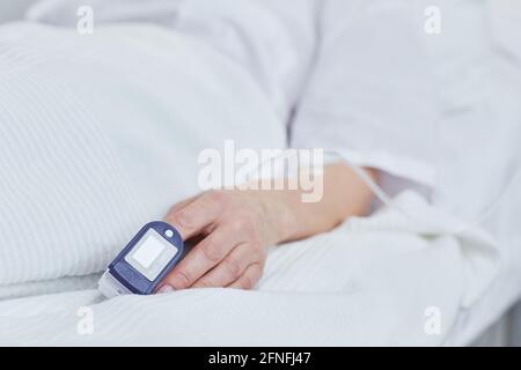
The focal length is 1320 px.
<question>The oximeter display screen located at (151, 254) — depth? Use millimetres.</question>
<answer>Roughly 781 millimetres.</answer>
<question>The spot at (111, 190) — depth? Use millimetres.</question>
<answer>Roughly 831 millimetres.</answer>
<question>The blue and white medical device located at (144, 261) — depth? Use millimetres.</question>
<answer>Roughly 778 millimetres.</answer>
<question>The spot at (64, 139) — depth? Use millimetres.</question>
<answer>Roughly 824 millimetres.</answer>
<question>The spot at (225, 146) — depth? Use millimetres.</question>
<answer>Roughly 986 millimetres.</answer>
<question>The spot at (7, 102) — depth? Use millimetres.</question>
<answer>Roughly 818 millimetres.</answer>
